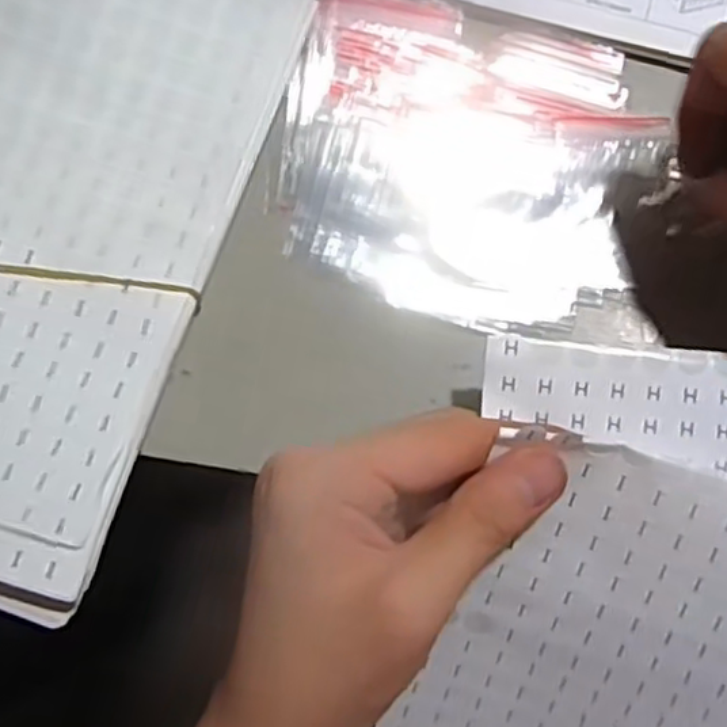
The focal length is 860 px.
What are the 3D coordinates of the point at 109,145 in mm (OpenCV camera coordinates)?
(-88, -78, 320)

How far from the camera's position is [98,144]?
32.0 centimetres

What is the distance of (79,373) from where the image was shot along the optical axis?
303 mm

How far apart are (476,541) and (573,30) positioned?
0.210 m

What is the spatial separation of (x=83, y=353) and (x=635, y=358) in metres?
0.185

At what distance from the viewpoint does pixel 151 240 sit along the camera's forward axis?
0.313 m

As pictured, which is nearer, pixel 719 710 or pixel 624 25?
pixel 719 710

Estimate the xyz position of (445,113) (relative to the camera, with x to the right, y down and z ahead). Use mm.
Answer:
(32, -94, 322)

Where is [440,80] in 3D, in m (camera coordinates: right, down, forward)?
(0.031, -0.107, 0.325)

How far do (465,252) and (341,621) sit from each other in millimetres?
144

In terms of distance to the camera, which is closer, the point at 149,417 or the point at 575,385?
the point at 575,385

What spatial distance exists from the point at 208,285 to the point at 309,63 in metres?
0.095

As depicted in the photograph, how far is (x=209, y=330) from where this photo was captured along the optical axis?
1.049 ft

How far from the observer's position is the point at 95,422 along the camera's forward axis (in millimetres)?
297

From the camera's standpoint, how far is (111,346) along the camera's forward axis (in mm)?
305

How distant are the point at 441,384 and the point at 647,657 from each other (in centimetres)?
11.7

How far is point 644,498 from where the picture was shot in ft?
0.861

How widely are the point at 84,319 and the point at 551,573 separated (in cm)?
18.0

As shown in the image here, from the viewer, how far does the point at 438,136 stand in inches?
12.62

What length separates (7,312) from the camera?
1.018 ft
